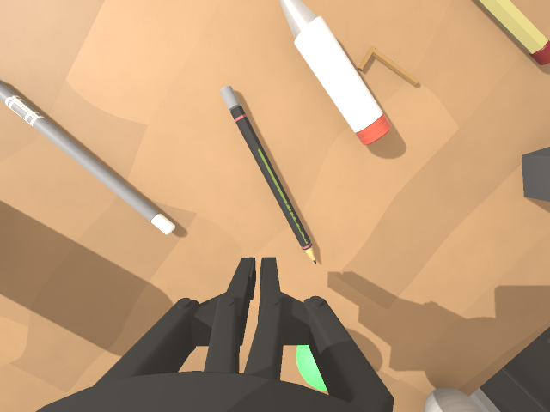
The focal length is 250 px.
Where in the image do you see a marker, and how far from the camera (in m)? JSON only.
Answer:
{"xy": [335, 72], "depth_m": 0.134}

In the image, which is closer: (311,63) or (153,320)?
(311,63)

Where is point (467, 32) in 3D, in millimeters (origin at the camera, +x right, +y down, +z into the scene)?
(116, -104, 148)

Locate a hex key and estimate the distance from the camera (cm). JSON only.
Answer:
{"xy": [388, 63], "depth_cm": 14.8}

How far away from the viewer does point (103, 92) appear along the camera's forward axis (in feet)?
0.49

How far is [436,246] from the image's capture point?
0.594 ft

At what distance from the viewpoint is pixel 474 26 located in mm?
147

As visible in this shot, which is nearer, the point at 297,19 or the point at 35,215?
the point at 297,19

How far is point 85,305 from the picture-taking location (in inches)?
7.31

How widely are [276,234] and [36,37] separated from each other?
0.18 m

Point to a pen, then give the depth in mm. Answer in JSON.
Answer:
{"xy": [83, 158], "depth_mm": 152}

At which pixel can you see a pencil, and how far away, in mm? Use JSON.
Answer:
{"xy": [266, 168], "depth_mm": 157}

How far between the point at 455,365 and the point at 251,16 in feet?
0.99

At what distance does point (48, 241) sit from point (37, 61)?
4.54 inches

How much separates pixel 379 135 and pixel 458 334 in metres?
0.18

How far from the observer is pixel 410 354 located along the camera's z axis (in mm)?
204

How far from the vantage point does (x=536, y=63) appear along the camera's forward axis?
0.501 feet

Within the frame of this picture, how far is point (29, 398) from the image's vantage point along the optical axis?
205 mm

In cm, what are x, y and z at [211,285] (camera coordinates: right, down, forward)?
(-4.7, 5.9, 18.4)

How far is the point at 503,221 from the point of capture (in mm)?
178

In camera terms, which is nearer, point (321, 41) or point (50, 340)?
point (321, 41)
